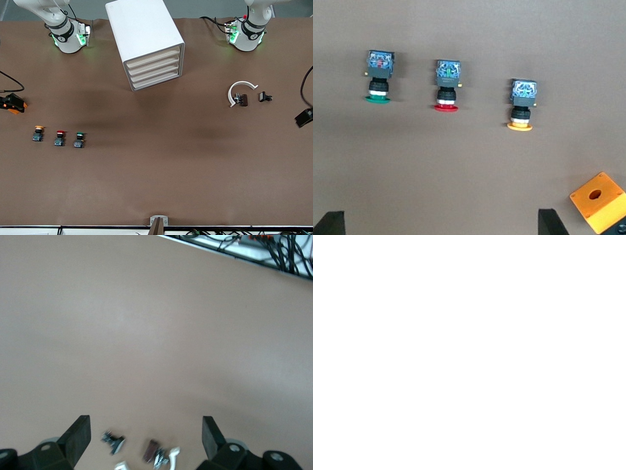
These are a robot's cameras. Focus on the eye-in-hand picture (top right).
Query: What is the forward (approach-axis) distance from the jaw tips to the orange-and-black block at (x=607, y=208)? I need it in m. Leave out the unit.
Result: 0.307
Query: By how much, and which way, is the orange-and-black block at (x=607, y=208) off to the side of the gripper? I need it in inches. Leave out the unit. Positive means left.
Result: -9.0
